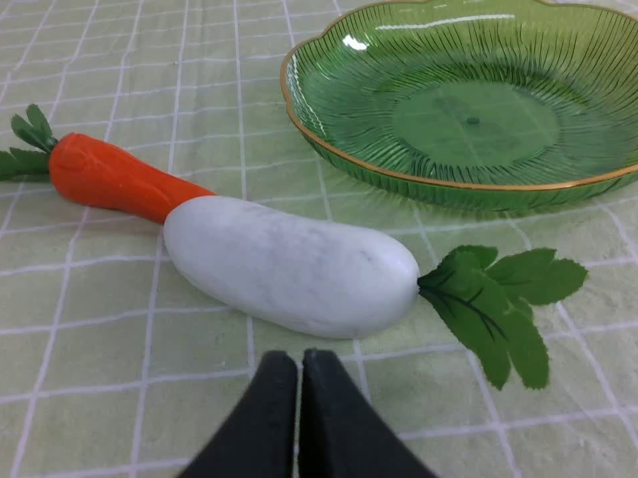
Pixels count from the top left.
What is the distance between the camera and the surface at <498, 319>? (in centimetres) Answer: 22.3 cm
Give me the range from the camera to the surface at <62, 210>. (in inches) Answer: 14.0 in
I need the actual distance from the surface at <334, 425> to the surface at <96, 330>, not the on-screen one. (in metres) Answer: 0.226 m
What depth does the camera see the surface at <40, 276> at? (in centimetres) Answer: 31.3 cm
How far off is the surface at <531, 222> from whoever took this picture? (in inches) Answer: 12.8 in
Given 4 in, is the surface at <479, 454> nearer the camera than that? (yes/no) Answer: no
